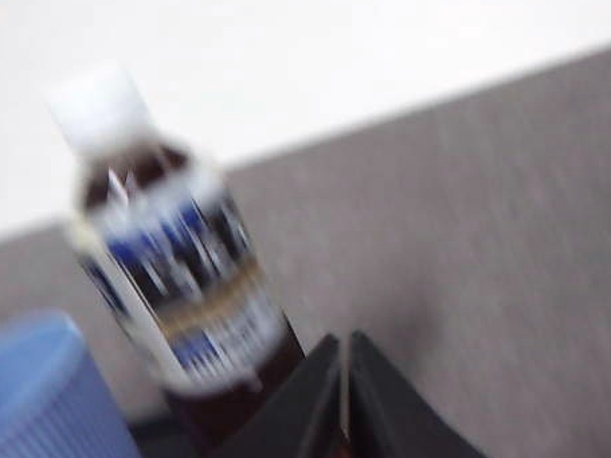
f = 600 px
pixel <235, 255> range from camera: 23.2 cm.
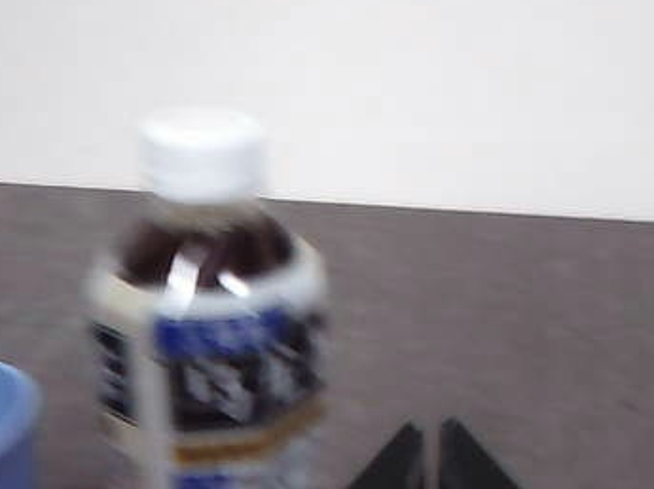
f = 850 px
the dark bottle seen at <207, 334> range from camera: 21.7 cm.
